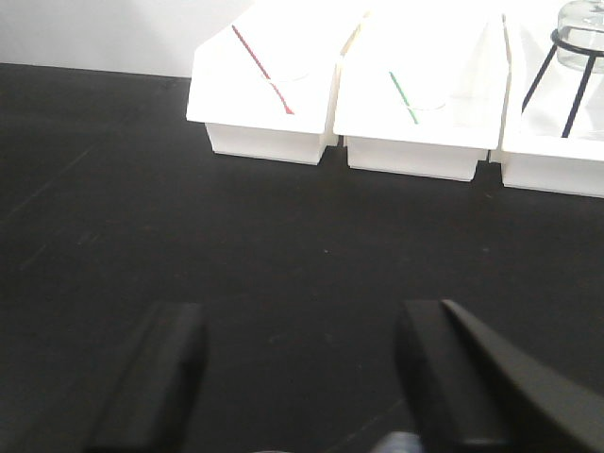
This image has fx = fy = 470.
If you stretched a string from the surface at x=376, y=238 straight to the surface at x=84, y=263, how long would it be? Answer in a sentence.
The distance separating the surface at x=376, y=238 and the surface at x=84, y=263 is roughly 25.5 centimeters.
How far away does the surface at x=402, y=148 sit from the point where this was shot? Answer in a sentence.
From the lens, the surface at x=402, y=148 is about 46.5 centimeters away.
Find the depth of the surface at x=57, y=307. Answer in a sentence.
The surface at x=57, y=307 appears at a camera distance of 36.5 centimeters.
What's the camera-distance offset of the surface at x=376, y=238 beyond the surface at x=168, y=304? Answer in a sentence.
The depth gap between the surface at x=168, y=304 and the farther surface at x=376, y=238 is 5.6 centimeters.
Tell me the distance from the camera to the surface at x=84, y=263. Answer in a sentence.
From where the picture was taken, the surface at x=84, y=263 is about 40.3 centimeters away.
